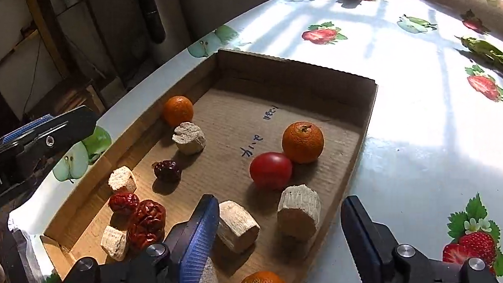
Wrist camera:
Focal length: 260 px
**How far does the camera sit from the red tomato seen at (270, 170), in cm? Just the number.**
18.8

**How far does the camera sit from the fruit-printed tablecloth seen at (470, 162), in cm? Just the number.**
19.4

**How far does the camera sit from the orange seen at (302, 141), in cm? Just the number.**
20.0

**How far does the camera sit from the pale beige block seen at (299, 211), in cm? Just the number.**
15.8

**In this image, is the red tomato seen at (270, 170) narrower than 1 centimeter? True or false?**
false

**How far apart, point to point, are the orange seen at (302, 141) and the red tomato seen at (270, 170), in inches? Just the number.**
1.4

